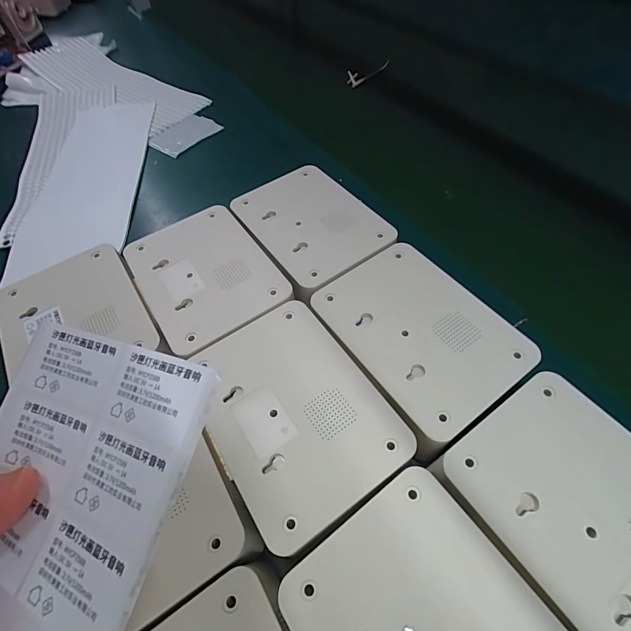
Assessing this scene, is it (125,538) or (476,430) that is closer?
(125,538)

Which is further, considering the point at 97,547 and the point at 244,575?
the point at 244,575

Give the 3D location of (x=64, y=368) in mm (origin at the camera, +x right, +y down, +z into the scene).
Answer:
(-103, 22, 143)

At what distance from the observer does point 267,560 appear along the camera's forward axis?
0.18m

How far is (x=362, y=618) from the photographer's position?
0.546 ft

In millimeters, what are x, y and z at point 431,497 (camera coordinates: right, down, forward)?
(64, 100, 192)

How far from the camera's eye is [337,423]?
219 mm

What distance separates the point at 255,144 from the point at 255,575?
55.3 centimetres

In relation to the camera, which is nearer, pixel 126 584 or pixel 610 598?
pixel 126 584

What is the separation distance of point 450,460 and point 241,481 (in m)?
0.12

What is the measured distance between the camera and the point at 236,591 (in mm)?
176

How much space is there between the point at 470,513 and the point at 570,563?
48mm

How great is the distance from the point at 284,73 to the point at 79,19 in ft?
1.70

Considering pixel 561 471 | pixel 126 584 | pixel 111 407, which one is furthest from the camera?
pixel 561 471

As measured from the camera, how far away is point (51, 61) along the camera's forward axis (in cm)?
62.4

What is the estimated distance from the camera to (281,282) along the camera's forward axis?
0.919 ft

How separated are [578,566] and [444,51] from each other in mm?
988

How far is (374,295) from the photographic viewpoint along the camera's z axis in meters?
0.27

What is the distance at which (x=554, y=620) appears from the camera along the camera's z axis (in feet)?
0.53

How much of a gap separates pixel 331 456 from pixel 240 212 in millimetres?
232

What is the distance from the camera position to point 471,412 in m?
0.22

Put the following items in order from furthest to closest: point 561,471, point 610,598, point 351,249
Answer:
1. point 351,249
2. point 561,471
3. point 610,598

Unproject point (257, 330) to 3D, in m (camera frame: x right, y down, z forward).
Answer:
(-0.044, 0.011, 0.261)
